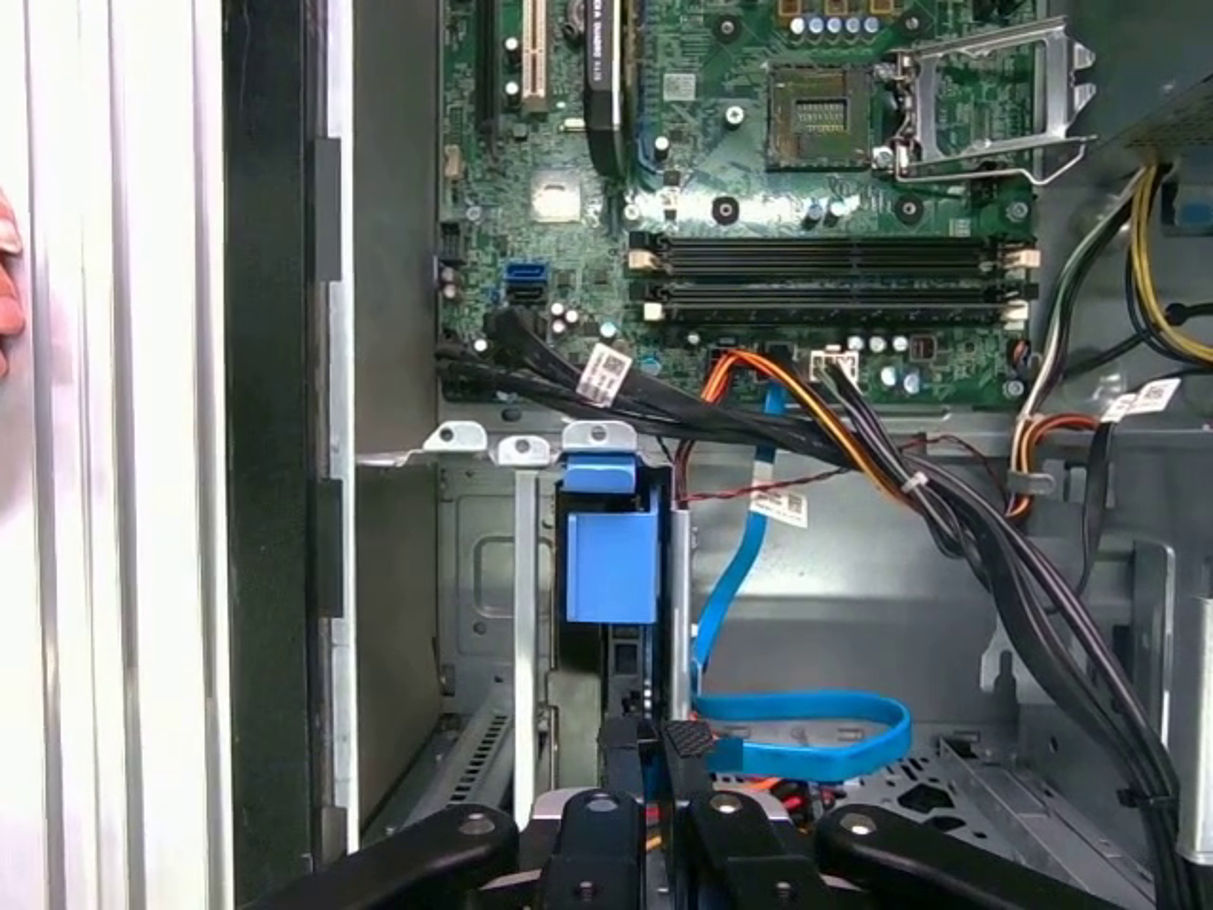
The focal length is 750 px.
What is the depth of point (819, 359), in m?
0.293
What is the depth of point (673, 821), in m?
0.126
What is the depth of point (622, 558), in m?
0.179
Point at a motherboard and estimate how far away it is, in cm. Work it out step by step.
Pixel: (675, 181)
Edges: (440, 197), (1034, 204)
Apparent size = √((1034 - 440)² + (204 - 197)²) = 594 px
Actual size ≈ 24.7 cm
Depth = focal length × actual size / apparent size = 750 × 24.7 / 594 = 31.2 cm
